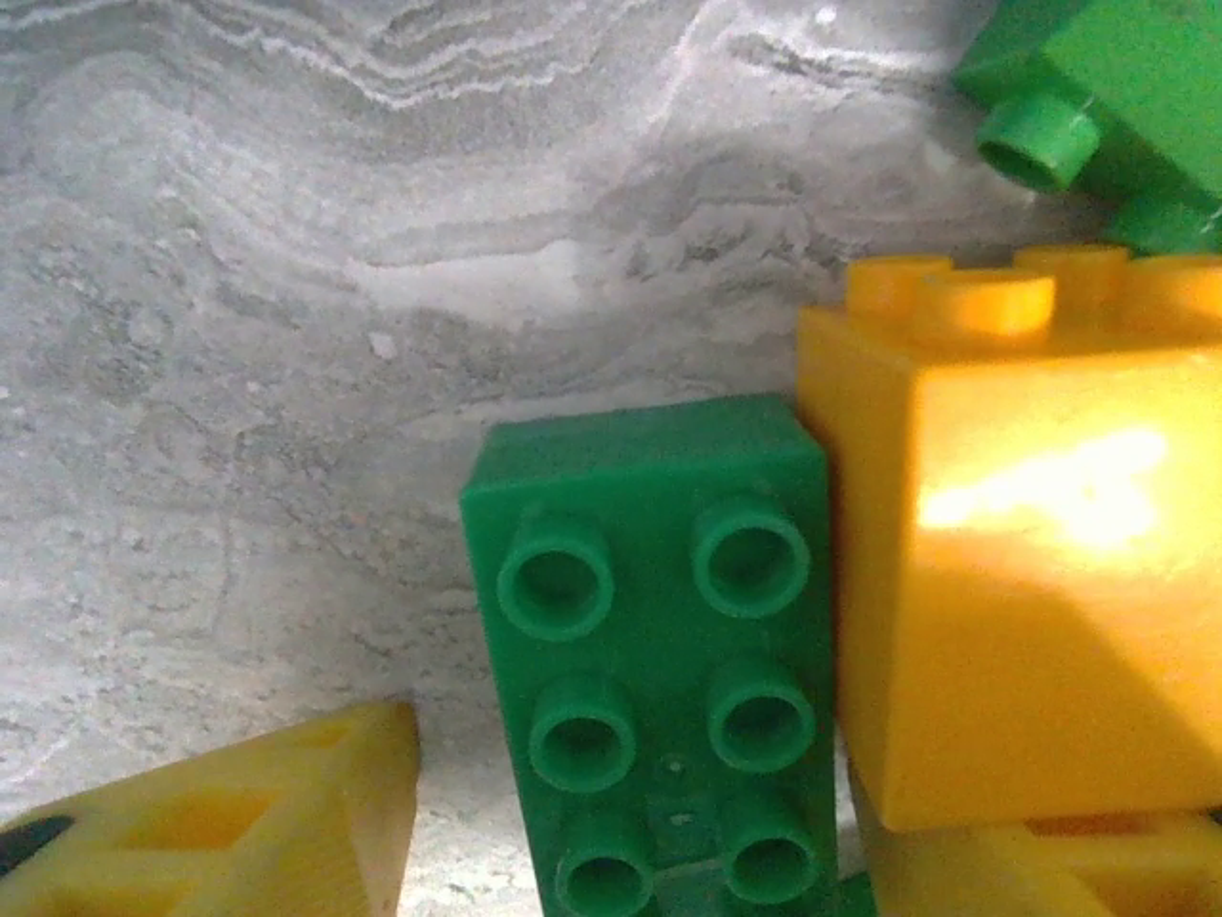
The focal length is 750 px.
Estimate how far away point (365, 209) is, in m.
0.074
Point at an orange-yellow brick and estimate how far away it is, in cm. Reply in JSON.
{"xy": [1030, 575], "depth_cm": 5.2}
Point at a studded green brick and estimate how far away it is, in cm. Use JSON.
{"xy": [659, 667], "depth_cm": 6.8}
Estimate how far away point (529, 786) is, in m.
0.072
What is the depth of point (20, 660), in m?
0.089
